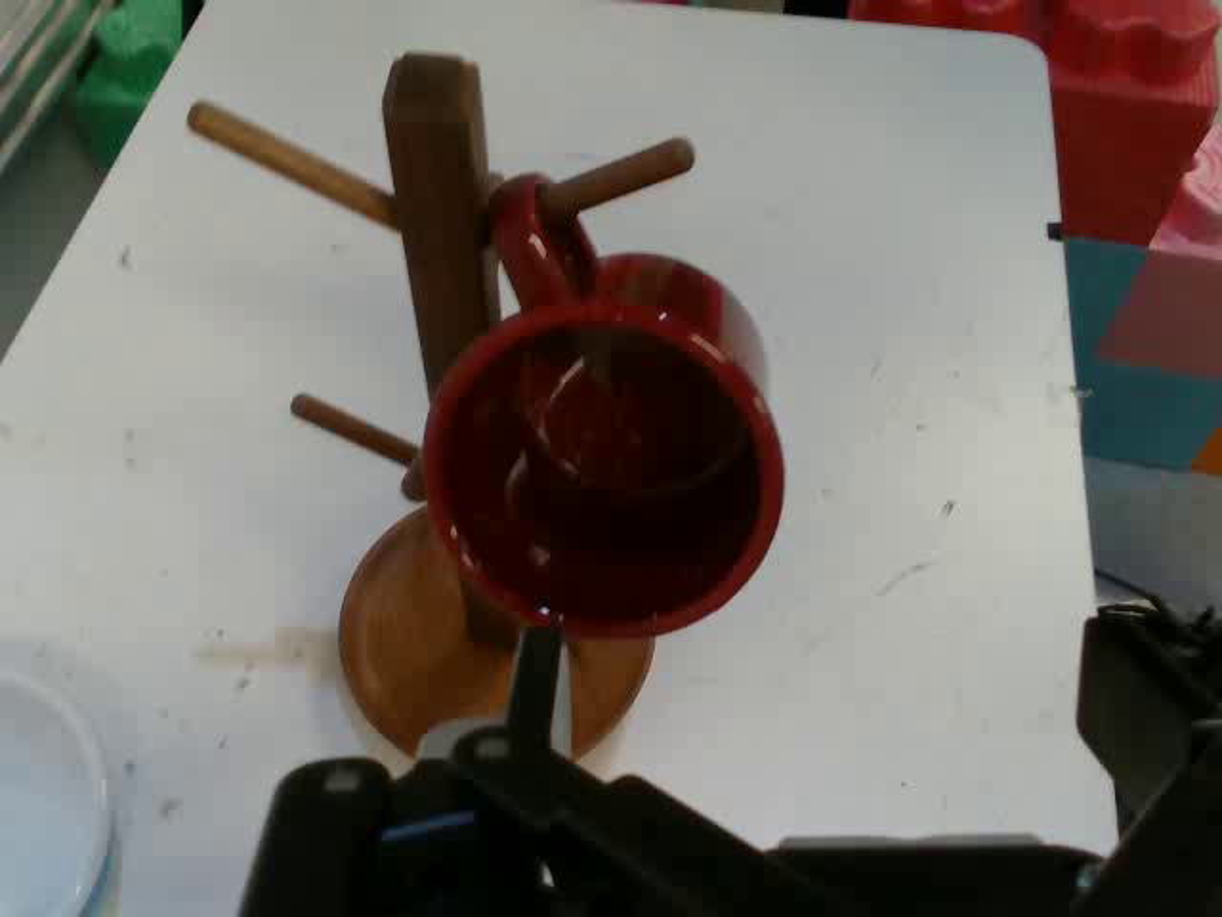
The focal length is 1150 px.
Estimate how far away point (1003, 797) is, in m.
0.502
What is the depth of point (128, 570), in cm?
56.8
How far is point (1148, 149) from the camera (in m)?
0.935
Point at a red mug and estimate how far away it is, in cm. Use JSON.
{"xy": [604, 472], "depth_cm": 39.4}
